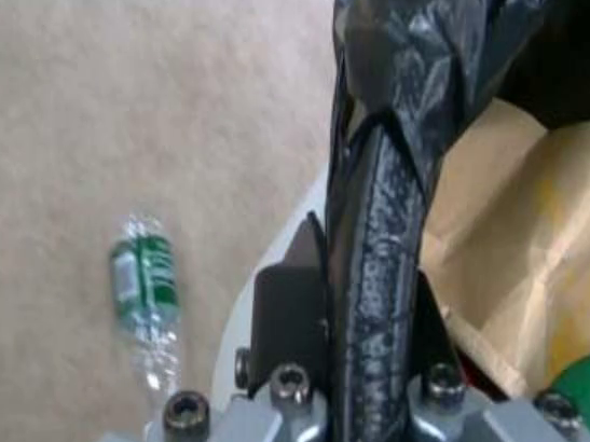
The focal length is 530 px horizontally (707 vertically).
camera-to-point at column 454, row 273 distance:
16 centimeters
the point at column 387, row 390 or the point at column 301, row 132 in front:
The point at column 387, row 390
more remote of the point at column 471, row 204 and the point at column 32, row 134:
The point at column 32, row 134
viewer distance to the point at column 480, row 318:
14 centimeters
the point at column 95, row 350 camera range:
50 centimeters
